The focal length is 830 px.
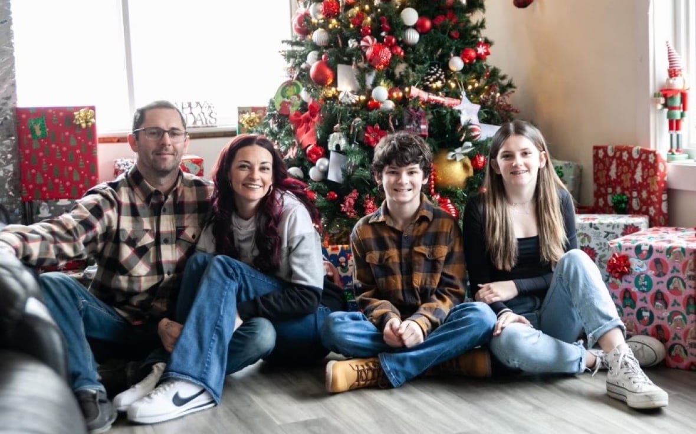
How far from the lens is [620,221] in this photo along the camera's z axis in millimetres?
3119

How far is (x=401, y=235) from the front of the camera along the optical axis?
2623 millimetres

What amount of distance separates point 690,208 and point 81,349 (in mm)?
2282

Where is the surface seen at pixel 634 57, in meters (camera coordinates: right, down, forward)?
(1.20, -0.67, 3.45)

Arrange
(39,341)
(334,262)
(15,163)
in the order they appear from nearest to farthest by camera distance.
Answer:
1. (39,341)
2. (334,262)
3. (15,163)

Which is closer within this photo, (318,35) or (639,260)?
(639,260)

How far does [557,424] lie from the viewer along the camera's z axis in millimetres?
2145

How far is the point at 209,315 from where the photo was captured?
2.38 meters

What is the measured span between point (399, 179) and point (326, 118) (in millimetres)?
1191

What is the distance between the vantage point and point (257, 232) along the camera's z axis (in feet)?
8.41

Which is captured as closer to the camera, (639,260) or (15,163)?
(639,260)

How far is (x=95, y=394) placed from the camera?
2.25m

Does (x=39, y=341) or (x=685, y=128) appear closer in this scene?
(x=39, y=341)

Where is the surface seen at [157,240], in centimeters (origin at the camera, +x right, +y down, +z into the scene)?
(-59, 7, 256)

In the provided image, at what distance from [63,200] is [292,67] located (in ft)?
4.36

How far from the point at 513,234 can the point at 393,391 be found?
0.61m

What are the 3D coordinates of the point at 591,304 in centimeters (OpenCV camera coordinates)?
(70, 25, 237)

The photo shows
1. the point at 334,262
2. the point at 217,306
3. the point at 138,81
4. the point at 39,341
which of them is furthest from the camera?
the point at 138,81

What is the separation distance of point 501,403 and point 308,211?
0.84 m

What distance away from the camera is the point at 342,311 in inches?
107

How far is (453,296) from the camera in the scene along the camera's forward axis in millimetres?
2592

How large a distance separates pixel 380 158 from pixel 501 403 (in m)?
0.84

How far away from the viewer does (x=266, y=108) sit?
4.50m
